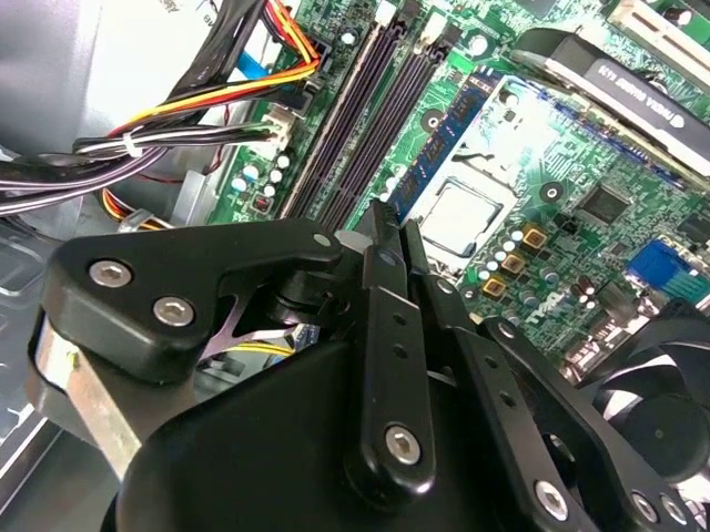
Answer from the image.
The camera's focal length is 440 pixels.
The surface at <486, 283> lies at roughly 0.255 metres from the camera.
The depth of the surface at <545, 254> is 0.252 metres.
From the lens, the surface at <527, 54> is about 0.157 metres away.
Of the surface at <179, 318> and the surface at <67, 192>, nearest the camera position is the surface at <179, 318>.
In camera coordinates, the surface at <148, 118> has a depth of 0.169 metres.
